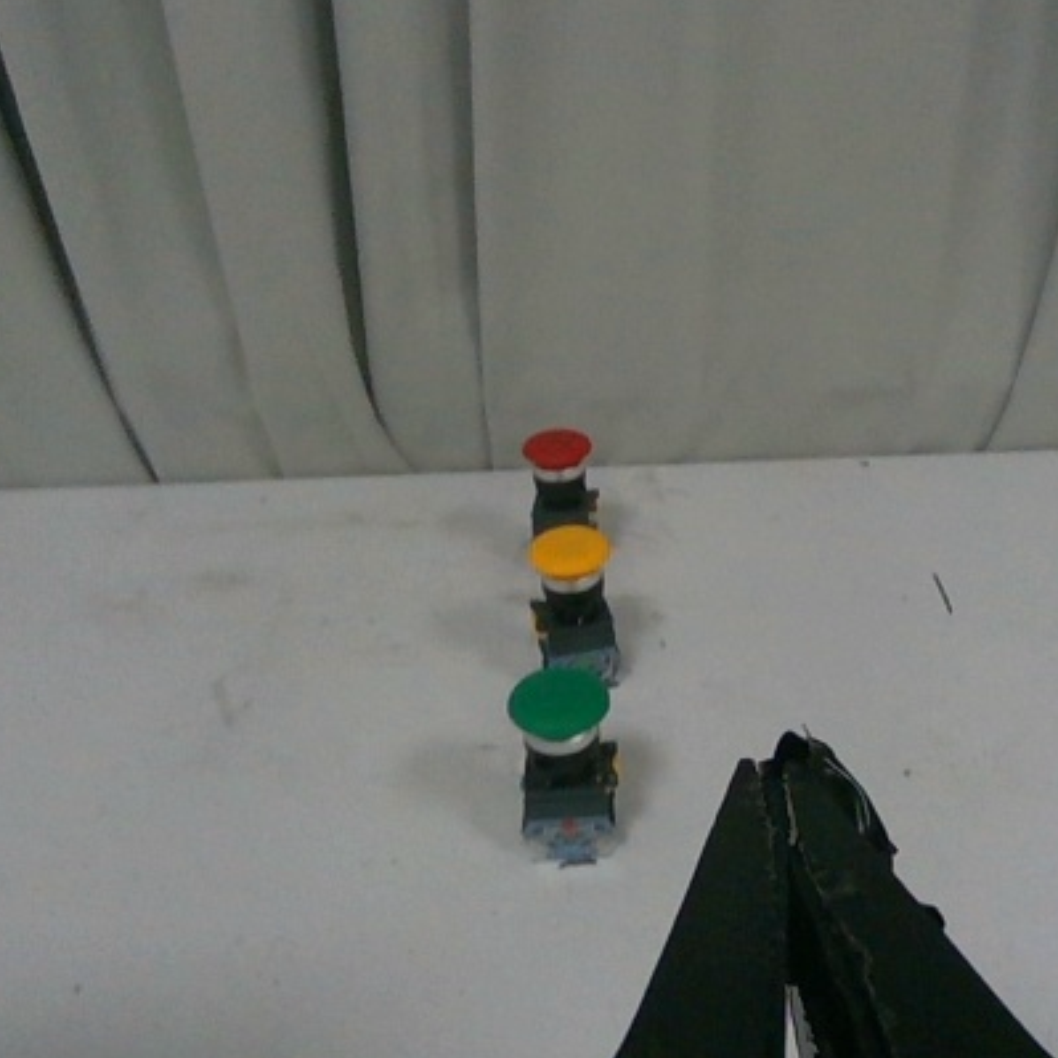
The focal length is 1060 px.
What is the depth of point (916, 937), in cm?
7.4
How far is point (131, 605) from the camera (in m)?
0.600
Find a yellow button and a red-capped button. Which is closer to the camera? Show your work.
Yellow button: at (568, 550), depth ≈ 49.0 cm
Red-capped button: at (555, 449), depth ≈ 58.4 cm
Depths: 49.0 < 58.4
Closer to the camera: yellow button
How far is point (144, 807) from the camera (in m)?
0.466
